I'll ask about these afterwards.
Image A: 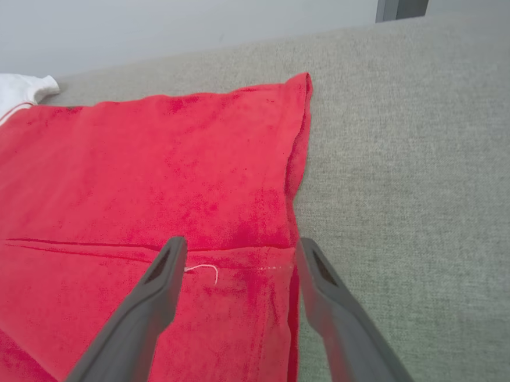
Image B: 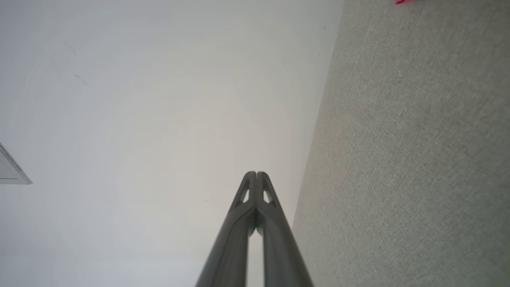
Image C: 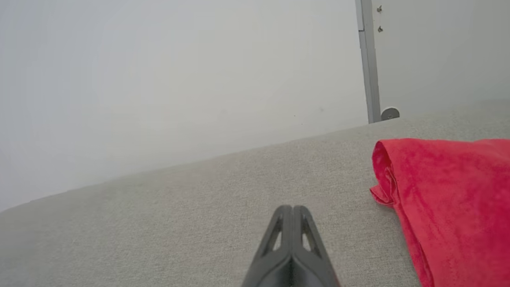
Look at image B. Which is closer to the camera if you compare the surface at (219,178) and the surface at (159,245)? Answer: surface at (219,178)
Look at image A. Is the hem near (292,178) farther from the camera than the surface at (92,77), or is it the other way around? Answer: surface at (92,77)
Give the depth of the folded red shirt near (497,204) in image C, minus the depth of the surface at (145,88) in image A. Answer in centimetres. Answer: -8.2
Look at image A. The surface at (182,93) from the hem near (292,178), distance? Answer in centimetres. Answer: 13.4
